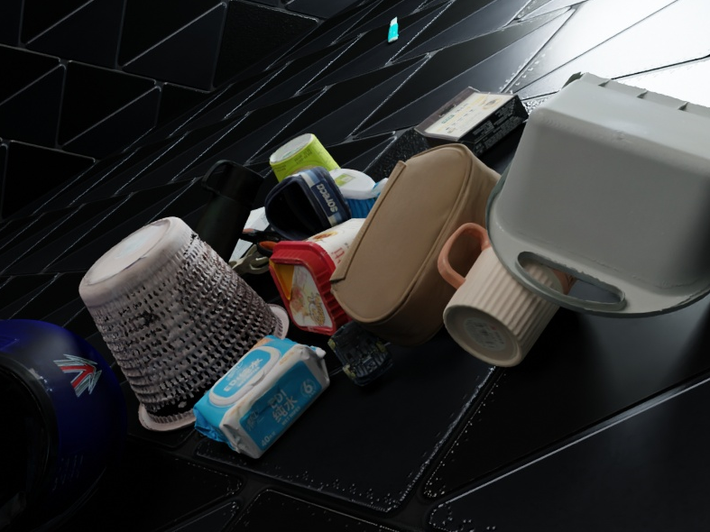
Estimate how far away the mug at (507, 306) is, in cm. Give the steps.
Endpoints: (437, 258), (549, 323)
True size ≈ 11.5 cm
Size in the image = √((549 − 437)² + (323 − 258)²) = 129 px
Focal length ≈ 830 px
Distance from the camera = focal length × true size ÷ size in the image = 830 × 11.5 ÷ 129 = 74.0 cm
